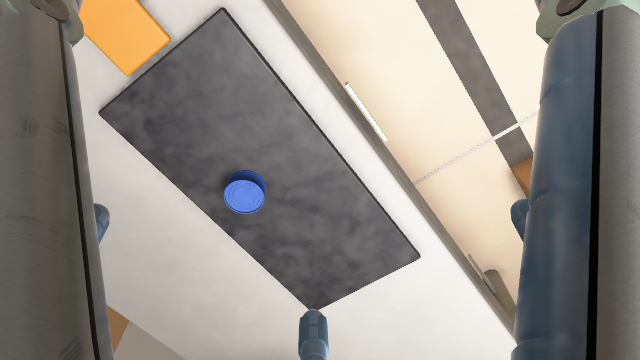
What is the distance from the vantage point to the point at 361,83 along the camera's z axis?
58.09 inches

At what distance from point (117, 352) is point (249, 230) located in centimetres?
110.7

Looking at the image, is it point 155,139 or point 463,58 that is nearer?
point 155,139

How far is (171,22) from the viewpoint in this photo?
63.9 cm

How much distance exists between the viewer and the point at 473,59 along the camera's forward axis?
1433 millimetres

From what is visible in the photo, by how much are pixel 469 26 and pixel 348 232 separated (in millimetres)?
919

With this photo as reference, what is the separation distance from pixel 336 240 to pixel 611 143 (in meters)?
0.805

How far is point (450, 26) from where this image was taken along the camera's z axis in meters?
1.376

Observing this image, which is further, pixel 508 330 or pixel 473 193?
pixel 473 193

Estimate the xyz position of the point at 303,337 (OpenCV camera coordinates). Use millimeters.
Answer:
(-8, 77, 206)

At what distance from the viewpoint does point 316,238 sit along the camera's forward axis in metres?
0.841

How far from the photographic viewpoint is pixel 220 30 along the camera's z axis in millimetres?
631

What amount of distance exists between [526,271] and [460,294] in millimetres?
978

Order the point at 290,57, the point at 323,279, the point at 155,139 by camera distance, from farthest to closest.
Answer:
the point at 323,279 → the point at 155,139 → the point at 290,57

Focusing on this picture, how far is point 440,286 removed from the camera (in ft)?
3.069

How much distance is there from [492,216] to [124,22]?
5.203ft

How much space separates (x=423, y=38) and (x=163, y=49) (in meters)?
0.977

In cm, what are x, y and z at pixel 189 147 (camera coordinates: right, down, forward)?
(-22.5, -5.6, 73.2)

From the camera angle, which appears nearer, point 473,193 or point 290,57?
point 290,57

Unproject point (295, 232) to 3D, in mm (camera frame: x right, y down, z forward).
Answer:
(-48, 103, 833)

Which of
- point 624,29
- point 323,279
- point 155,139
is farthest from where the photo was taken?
point 323,279

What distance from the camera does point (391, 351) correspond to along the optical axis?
105.1 centimetres

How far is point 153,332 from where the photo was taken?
1.005 metres
